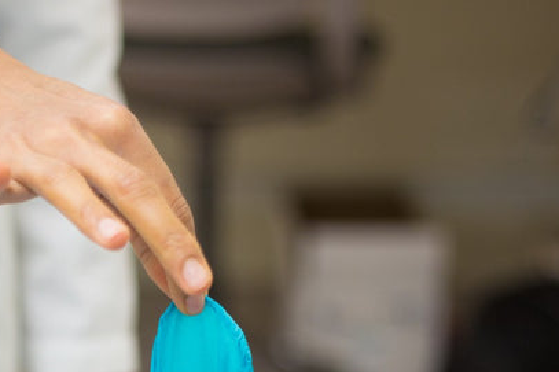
Report the depth value at the lab coat cuff located at (83,363). Measure in centimeters. Roughly is fine. Say it as you would aloud.
one hundred fifty-five centimetres

